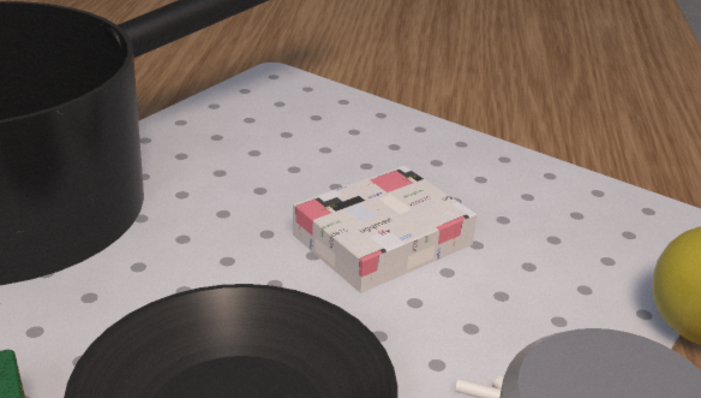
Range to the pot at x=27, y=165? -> 438 mm
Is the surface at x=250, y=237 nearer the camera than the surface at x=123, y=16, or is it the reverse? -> The surface at x=250, y=237
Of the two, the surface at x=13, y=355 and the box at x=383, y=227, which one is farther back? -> The box at x=383, y=227
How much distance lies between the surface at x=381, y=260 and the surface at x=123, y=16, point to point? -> 443 mm
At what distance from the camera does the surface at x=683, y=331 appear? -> 434 mm
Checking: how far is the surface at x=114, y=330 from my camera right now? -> 406 mm
